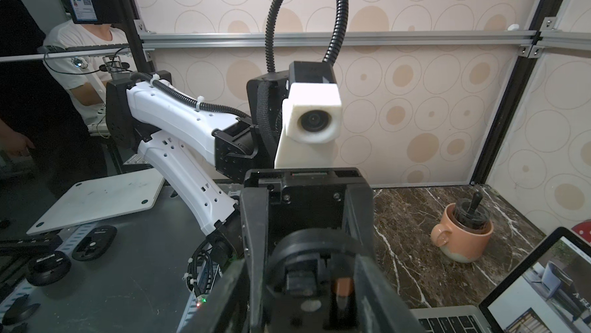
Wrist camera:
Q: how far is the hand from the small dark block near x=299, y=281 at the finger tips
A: 0.9cm.
